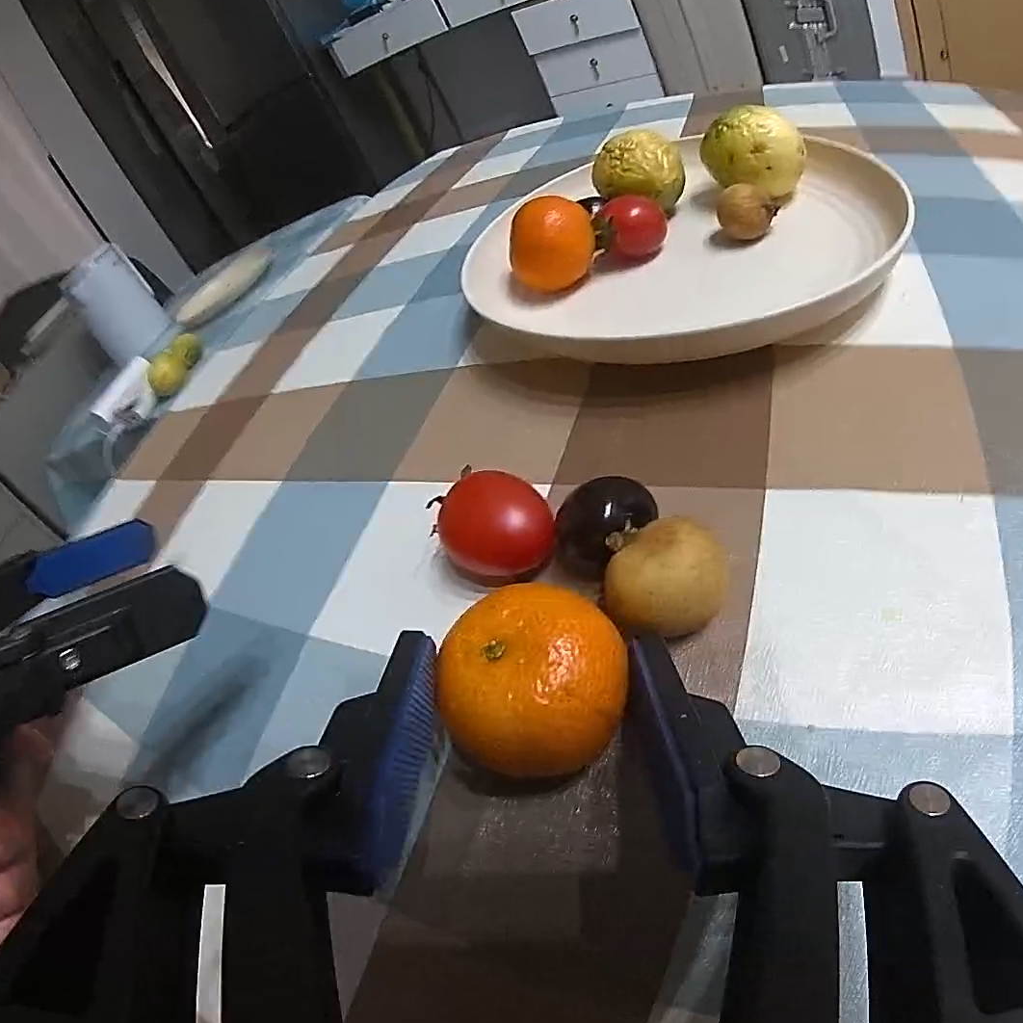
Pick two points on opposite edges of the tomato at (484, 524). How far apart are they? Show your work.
Physical size ≈ 3.1 cm
Edges: (436, 524), (553, 524)
Size in the image = 553 - 436 = 117 px
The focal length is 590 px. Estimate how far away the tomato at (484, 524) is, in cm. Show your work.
Depth = focal length · physical size / size in the image = 590 · 3.1 / 117 = 15.6 cm
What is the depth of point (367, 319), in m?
0.32
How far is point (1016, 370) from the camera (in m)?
0.14
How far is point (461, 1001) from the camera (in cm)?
9.5
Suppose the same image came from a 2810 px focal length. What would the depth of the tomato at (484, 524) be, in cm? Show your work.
Depth = focal length · physical size / size in the image = 2810 · 3.1 / 117 = 74.5 cm
